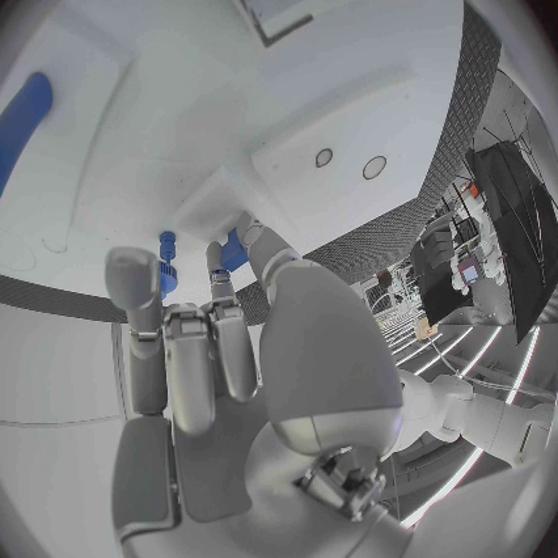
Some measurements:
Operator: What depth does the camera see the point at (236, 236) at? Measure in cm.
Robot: 14.1 centimeters.
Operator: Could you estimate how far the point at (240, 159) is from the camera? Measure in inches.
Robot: 3.9 inches.
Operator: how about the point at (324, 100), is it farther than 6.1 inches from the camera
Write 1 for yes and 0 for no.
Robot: 0
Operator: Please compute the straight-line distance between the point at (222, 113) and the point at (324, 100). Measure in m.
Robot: 0.056 meters.
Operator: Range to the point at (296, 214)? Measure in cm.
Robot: 15.4 centimeters.
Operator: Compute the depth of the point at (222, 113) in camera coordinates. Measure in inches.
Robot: 2.8 inches.
